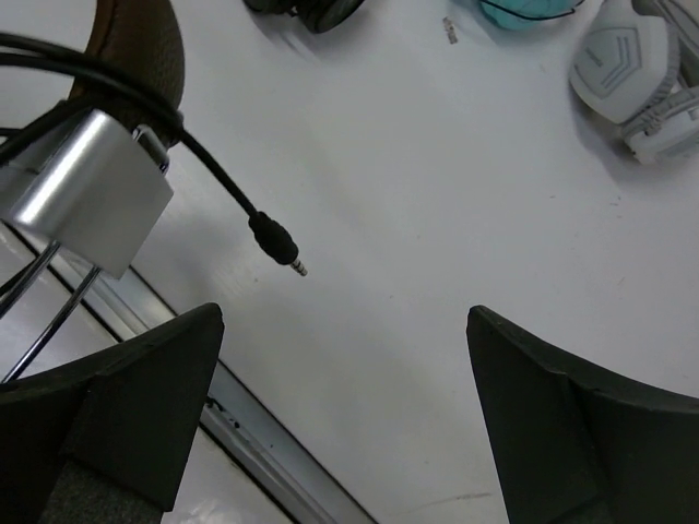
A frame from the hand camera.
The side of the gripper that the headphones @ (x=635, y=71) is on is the right.
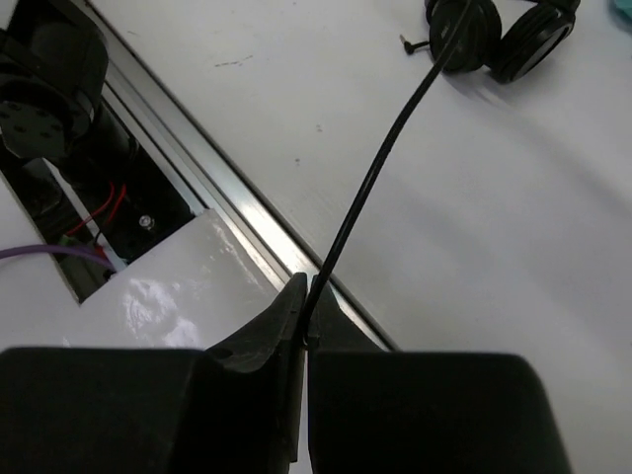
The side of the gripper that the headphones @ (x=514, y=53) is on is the right.
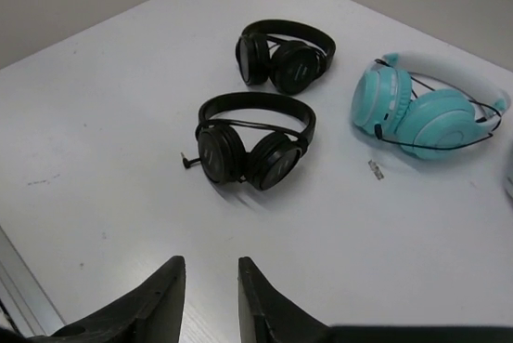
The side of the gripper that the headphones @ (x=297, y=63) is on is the right.
